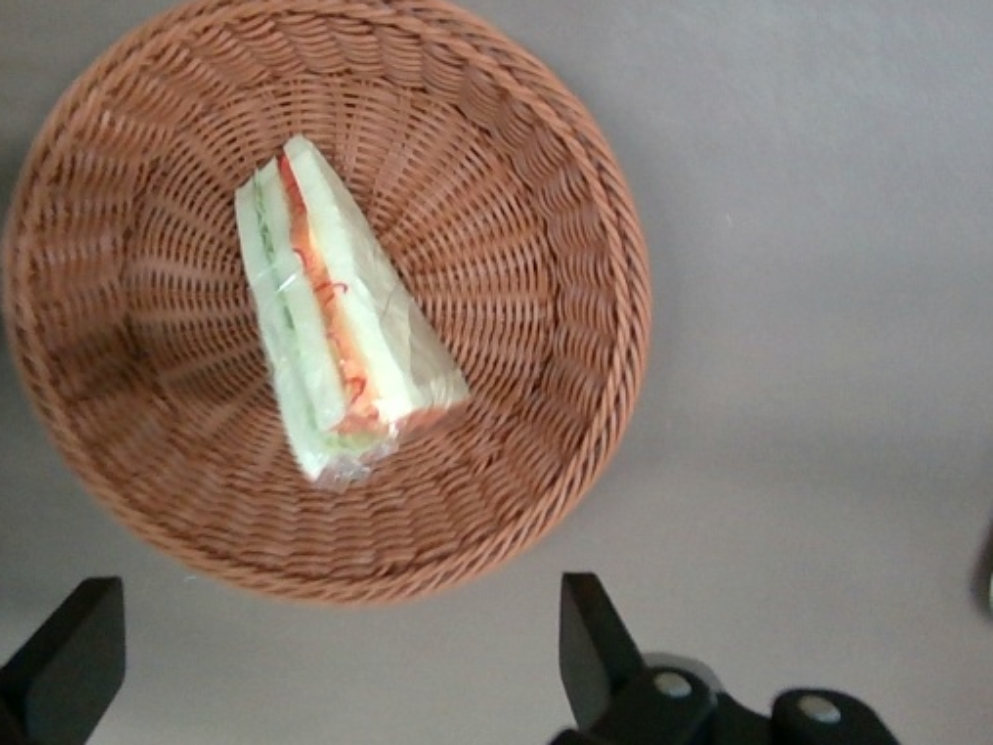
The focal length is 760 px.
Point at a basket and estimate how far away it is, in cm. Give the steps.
Pixel: (135, 139)
Opposite edges: (2, 291), (649, 291)
Apparent size = 649 − 2 = 647 px
Physical size ≈ 28.5 cm
Distance = focal length × physical size ÷ apparent size = 760 × 28.5 ÷ 647 = 33.5 cm
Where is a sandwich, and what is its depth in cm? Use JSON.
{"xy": [333, 319], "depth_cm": 30.1}
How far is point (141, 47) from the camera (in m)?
0.316
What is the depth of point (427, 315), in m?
0.372
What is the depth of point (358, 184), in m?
0.368
